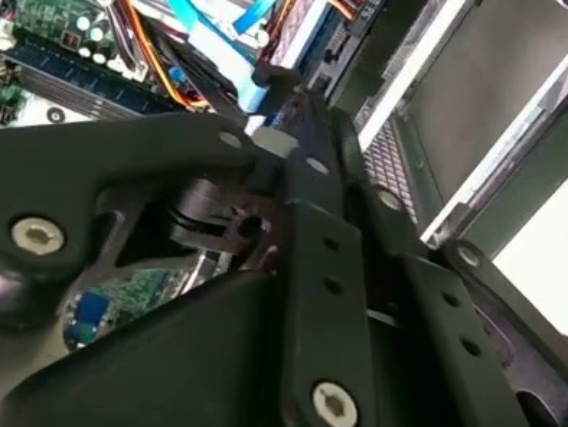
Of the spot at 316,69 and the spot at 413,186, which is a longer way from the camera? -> the spot at 413,186
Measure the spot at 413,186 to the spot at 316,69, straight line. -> 11.1 centimeters
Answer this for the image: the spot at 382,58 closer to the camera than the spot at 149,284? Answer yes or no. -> yes
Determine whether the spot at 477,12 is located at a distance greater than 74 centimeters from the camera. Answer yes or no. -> no
